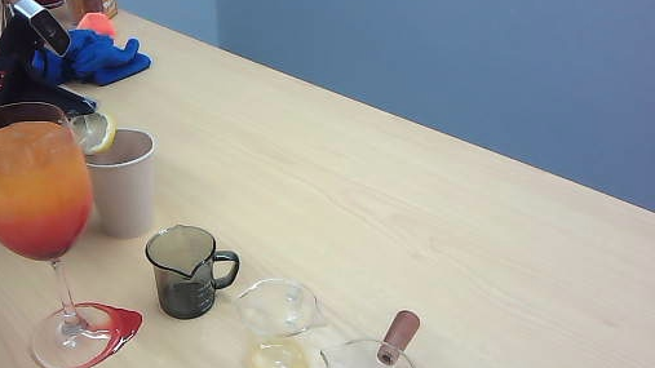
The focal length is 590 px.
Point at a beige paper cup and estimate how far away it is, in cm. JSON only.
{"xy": [119, 182], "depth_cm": 55.8}
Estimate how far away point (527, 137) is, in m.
1.661
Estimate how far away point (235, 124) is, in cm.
79.7
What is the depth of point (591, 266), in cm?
55.2
